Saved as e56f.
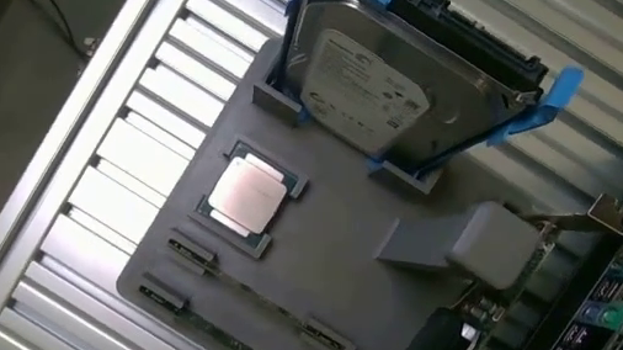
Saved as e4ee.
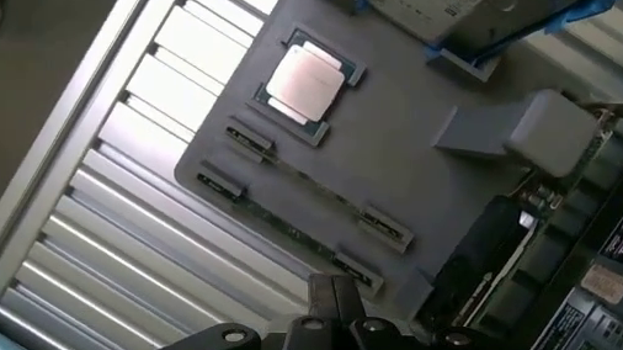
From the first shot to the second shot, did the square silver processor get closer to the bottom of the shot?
No.

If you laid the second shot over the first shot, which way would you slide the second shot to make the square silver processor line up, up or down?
Down.

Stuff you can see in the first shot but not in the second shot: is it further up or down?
Up.

